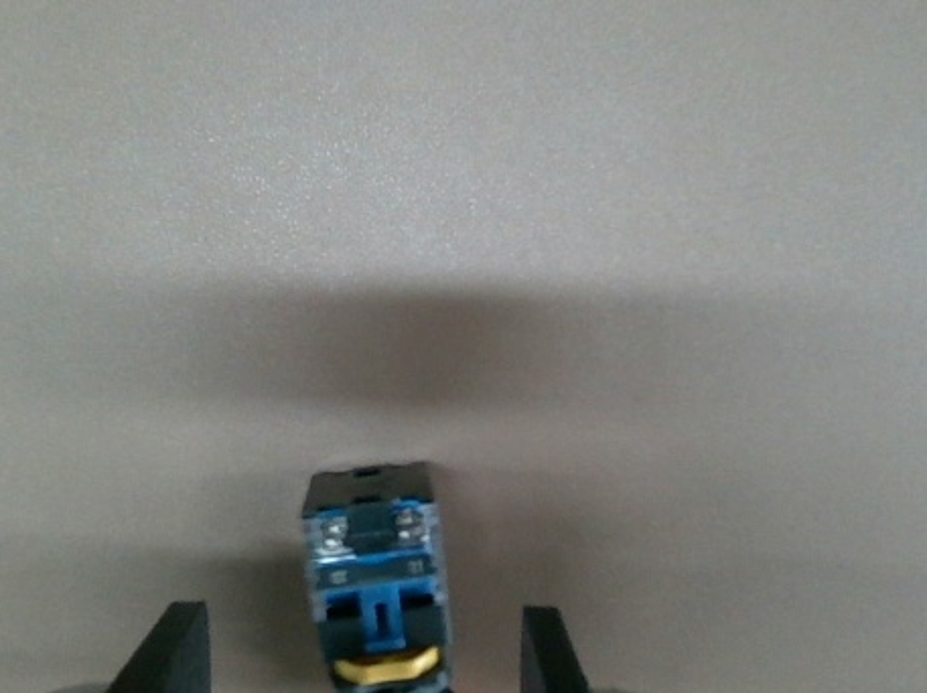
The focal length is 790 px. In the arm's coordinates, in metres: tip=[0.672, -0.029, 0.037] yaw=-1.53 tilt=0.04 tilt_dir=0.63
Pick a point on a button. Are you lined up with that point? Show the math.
Button: at (374, 649)
Where the gripper would land: (372, 626)
Gap right in the picture ≈ 0.000 m
Gap up in the picture ≈ -0.006 m
Picture right, in the arm's axes = (cos(yaw), sin(yaw)) = (cos(-1.53), sin(-1.53)) = (0.041, -0.999)
Picture up, in the arm's axes = (-sin(yaw), cos(yaw)) = (0.999, 0.041)
Move = gap right · picture right + gap up · picture up = 0.000 · (0.041, -0.999) + (-0.006) · (0.999, 0.041) = (-0.006, 0.000) m
New position = tip + move = (0.672, -0.029) + (-0.006, 0.000) = (0.666, -0.029) m
Length of the move = √((-0.006)² + 0.000²) = 0.006 m
Lined up (within 0.02 m)? 0.006 < 0.02, so yes
